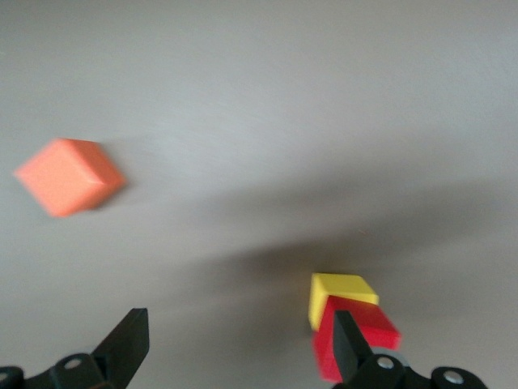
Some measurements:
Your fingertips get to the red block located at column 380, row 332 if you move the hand ten centimetres to the right, five centimetres down and seven centimetres forward.
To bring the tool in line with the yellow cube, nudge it right.
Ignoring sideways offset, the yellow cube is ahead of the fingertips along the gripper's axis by thirteen centimetres.
